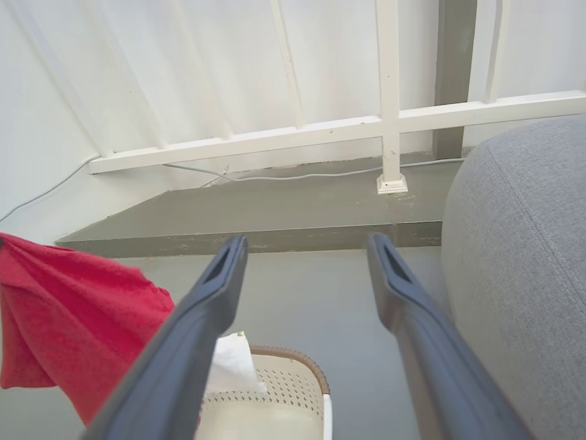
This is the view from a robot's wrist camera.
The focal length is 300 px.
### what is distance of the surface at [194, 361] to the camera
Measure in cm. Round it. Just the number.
7

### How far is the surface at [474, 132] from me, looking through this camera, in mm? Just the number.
818

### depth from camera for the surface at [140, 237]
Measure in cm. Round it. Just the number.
84

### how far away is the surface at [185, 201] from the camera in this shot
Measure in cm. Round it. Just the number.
95

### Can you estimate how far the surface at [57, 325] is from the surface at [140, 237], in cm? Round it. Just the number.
67

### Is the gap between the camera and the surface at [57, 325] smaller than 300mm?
yes

